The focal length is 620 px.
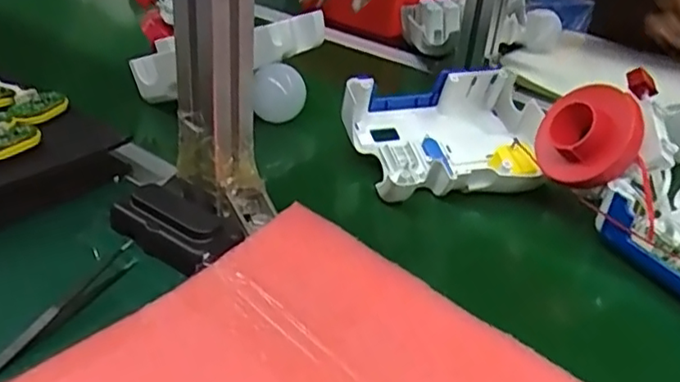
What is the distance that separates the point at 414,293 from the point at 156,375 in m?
0.171

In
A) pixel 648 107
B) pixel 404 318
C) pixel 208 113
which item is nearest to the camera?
pixel 404 318

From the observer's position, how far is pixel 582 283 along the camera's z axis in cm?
54.1

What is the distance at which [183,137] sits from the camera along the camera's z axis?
46.5 cm

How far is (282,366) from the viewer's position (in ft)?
1.159

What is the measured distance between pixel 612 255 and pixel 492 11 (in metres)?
0.365

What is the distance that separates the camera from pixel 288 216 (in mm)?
467

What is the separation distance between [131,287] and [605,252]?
1.231 ft

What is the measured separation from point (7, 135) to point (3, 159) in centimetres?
1.9

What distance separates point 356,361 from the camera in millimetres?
363

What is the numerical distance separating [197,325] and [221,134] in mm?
143

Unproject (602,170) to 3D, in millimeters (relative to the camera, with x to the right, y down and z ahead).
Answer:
(207, -16, 491)

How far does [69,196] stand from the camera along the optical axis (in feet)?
1.568

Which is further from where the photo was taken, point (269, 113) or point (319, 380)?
point (269, 113)

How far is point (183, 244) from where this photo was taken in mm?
437

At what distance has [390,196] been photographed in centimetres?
53.0

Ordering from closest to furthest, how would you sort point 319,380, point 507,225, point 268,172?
point 319,380
point 507,225
point 268,172

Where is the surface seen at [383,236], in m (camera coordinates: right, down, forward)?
(0.041, 0.043, 0.591)

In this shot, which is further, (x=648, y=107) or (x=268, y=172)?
(x=268, y=172)

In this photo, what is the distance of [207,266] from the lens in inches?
16.56

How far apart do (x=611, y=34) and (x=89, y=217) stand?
88.2 cm

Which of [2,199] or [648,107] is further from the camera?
[648,107]

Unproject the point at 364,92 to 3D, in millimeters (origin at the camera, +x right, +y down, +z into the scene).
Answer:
(23, -93, 584)
